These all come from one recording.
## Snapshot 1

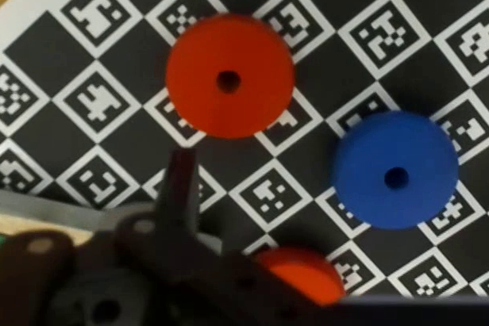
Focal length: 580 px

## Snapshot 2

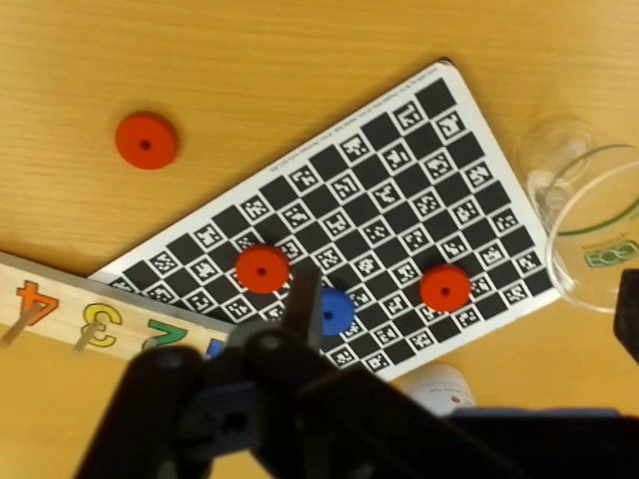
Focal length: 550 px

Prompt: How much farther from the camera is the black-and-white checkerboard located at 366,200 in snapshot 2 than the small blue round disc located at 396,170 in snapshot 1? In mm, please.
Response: 192 mm

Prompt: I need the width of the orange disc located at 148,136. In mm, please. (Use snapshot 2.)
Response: approximately 39 mm

